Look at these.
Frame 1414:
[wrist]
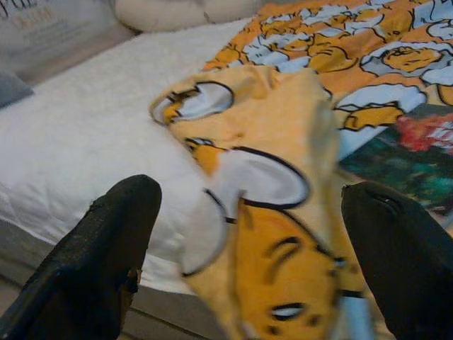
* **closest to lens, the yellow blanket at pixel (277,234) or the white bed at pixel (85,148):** the yellow blanket
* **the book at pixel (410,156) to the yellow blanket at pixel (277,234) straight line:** 23 cm
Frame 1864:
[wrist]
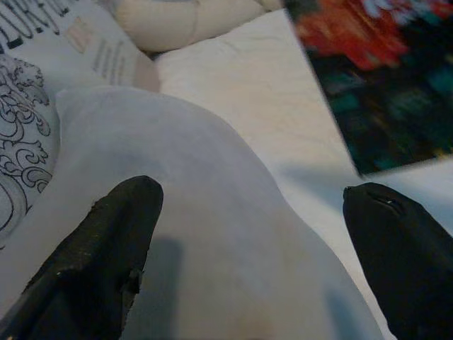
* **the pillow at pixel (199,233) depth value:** 14 cm
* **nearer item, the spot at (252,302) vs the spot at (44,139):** the spot at (252,302)
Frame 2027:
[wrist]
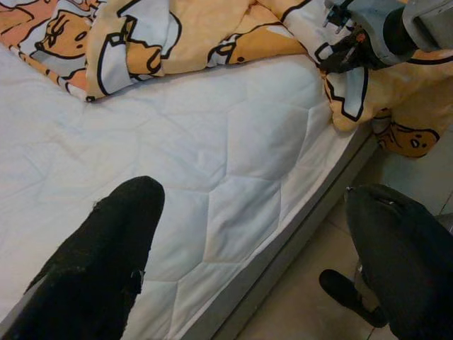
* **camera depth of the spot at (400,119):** 51 cm
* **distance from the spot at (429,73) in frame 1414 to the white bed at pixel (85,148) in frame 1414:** 71 cm
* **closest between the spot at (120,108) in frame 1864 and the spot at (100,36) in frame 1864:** the spot at (120,108) in frame 1864
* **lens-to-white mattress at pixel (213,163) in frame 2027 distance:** 37 cm
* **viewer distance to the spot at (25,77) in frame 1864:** 32 cm
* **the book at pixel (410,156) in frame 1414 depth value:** 37 cm
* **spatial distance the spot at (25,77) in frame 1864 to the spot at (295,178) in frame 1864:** 35 cm
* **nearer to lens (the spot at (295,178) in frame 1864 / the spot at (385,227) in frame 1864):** the spot at (385,227) in frame 1864
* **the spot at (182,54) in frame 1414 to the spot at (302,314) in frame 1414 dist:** 100 cm
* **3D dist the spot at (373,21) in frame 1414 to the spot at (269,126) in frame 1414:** 74 cm
